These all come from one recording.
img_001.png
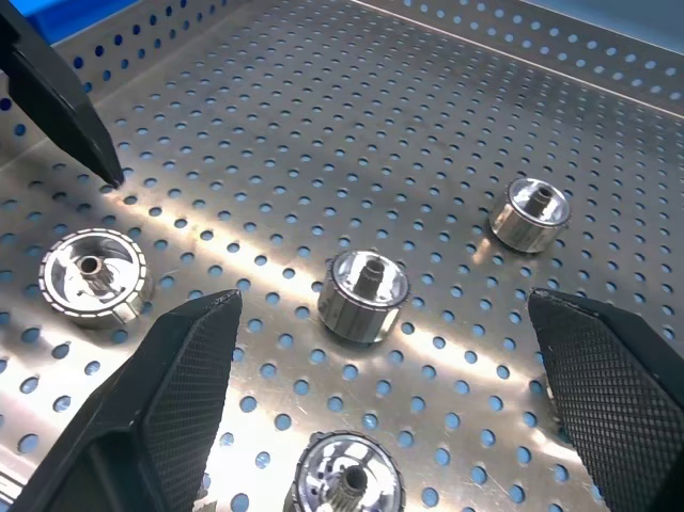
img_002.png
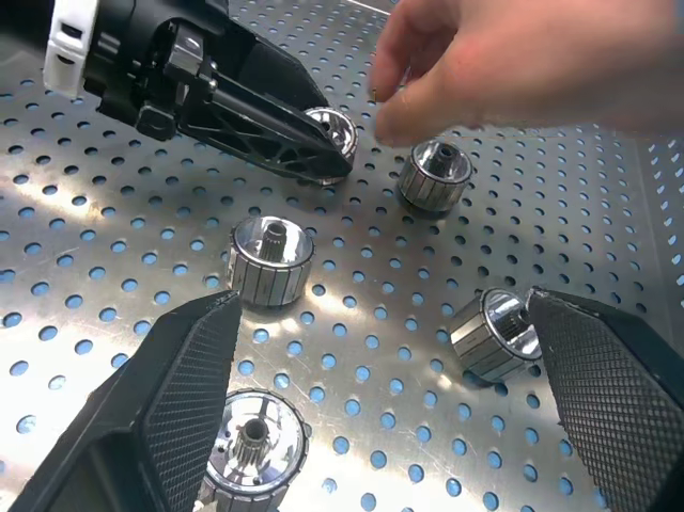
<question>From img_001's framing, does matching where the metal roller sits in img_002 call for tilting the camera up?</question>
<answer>no</answer>
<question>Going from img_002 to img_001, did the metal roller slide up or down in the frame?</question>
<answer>down</answer>
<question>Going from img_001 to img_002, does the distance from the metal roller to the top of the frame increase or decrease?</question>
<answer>decrease</answer>
